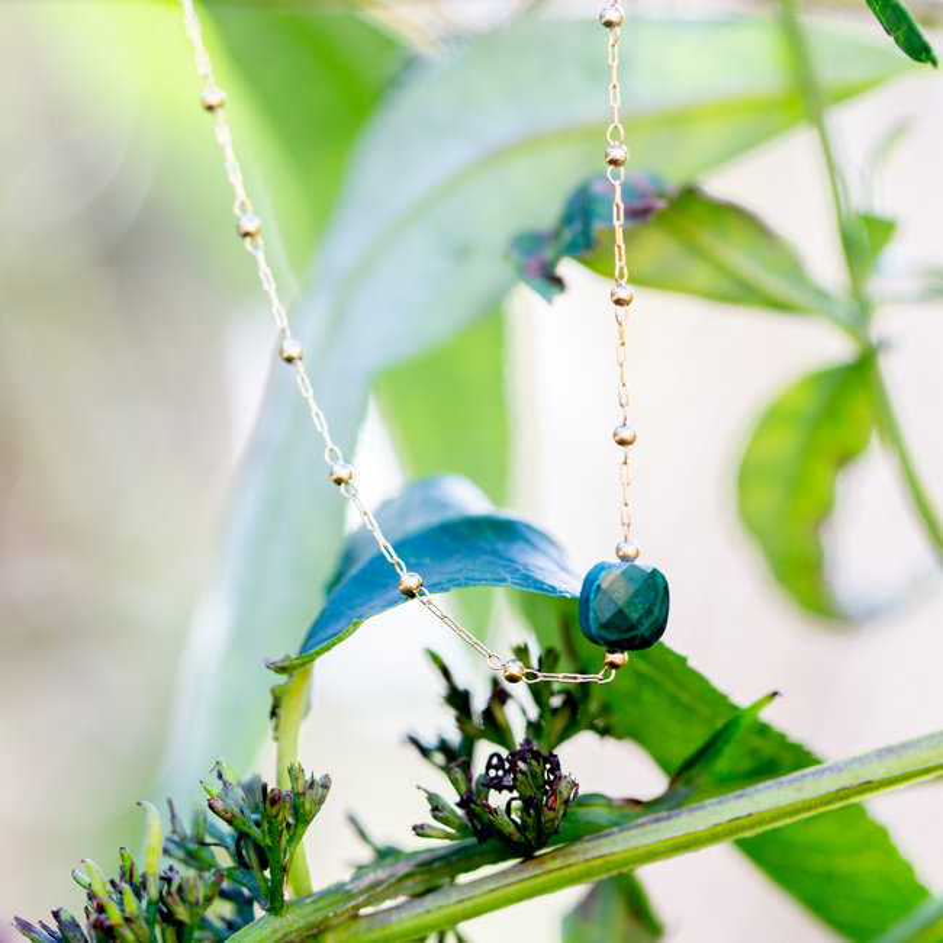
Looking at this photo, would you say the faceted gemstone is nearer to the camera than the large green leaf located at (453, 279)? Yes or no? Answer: yes
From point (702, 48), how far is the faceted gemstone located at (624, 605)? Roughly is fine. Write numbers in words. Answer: one hundred four millimetres
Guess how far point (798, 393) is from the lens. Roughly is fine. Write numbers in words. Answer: two hundred sixty-three millimetres
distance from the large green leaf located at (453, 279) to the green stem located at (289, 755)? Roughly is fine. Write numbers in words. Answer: ninety-two millimetres
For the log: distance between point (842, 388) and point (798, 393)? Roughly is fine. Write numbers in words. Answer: seven millimetres
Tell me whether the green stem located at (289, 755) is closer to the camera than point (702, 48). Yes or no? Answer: yes
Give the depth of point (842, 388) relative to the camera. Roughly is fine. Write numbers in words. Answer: two hundred fifty-eight millimetres
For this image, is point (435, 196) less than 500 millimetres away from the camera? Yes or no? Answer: yes
